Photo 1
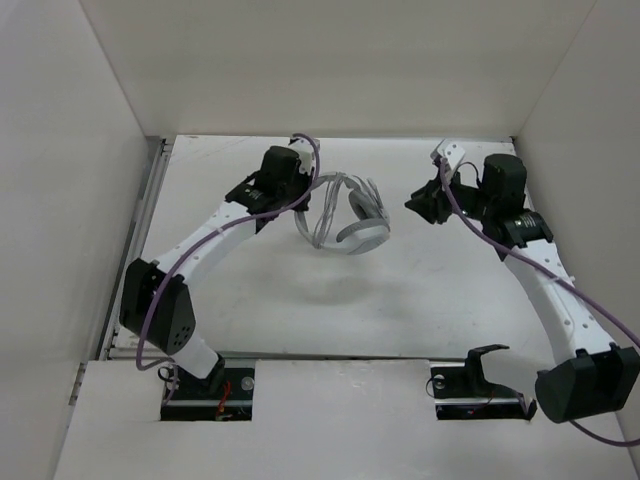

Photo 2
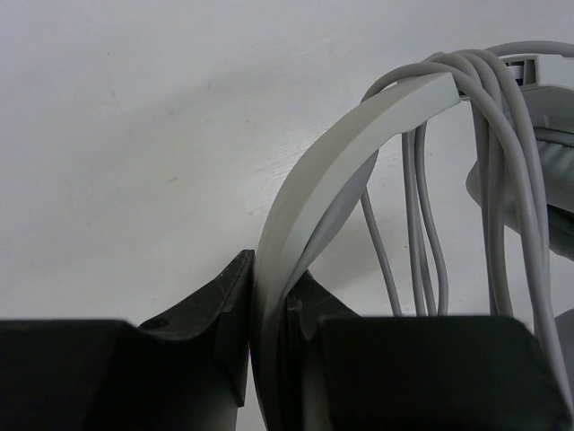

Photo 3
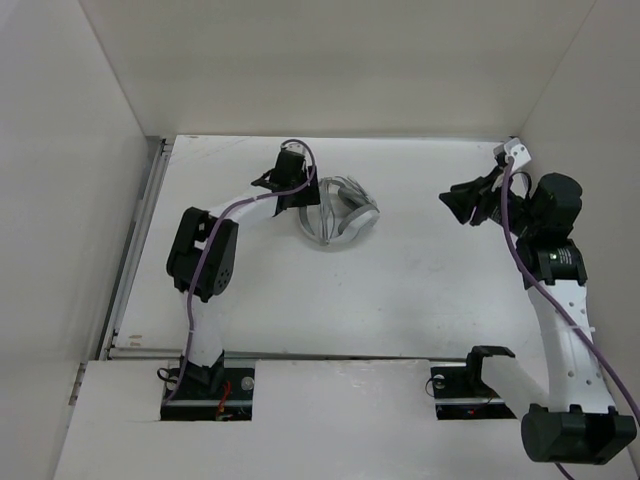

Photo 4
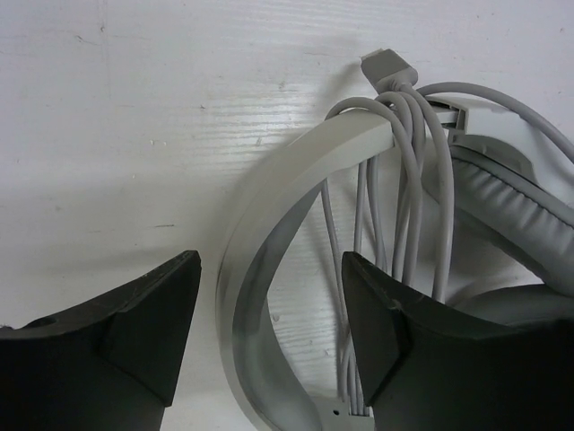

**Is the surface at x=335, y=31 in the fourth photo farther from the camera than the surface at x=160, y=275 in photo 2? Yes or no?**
No.

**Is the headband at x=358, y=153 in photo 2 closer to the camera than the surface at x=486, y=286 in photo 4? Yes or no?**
Yes.

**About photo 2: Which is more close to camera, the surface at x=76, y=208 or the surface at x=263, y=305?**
The surface at x=263, y=305.

